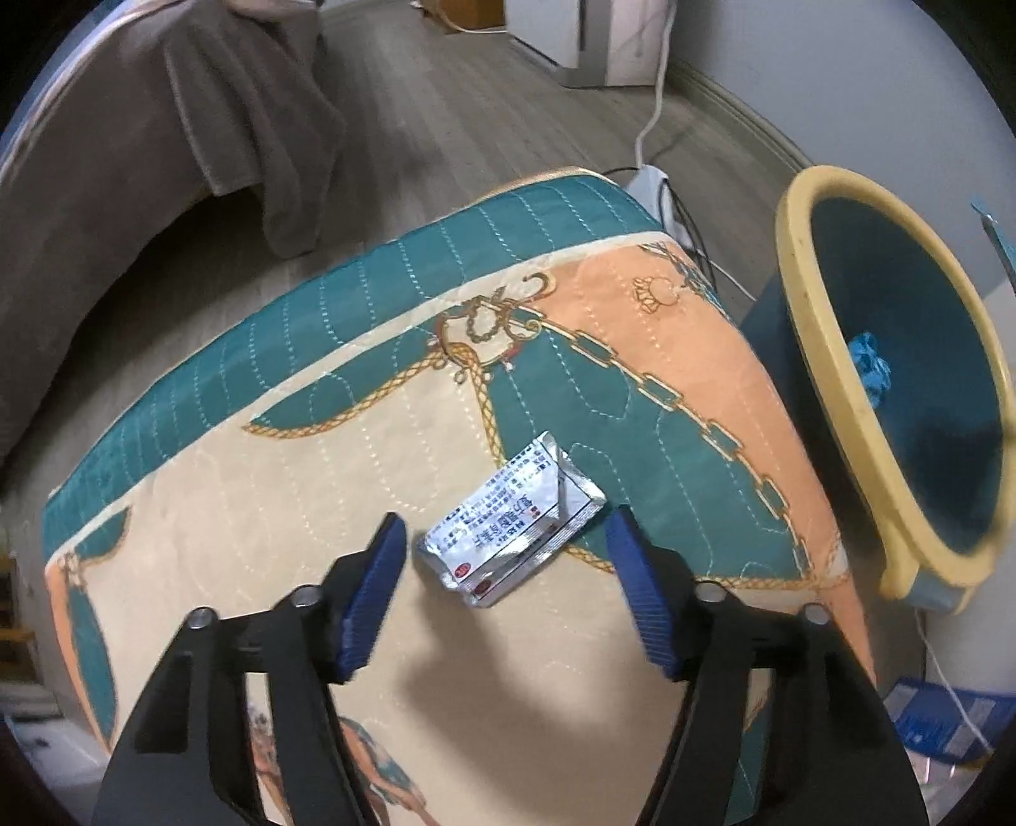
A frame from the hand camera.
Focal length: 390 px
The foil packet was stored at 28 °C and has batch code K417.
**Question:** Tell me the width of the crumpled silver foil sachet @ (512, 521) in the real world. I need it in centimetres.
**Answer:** 3.2

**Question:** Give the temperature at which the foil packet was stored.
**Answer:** The foil packet was stored at 28 °C.

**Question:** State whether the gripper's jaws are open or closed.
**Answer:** Open

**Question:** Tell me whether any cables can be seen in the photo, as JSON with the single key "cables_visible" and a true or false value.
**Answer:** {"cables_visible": true}

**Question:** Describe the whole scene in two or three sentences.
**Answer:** A two-jawed gripper with blue pads hovers over a silver foil packet lying on a quilted cushion-like surface patterned in cream, teal and orange. To the right stands a bin with a yellow rim and something crumpled and blue inside. Behind are a grey floor, a draped grey cloth, some cables and a pale wall.

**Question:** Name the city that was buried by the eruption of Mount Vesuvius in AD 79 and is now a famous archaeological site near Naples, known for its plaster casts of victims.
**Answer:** The city was Pompeii.

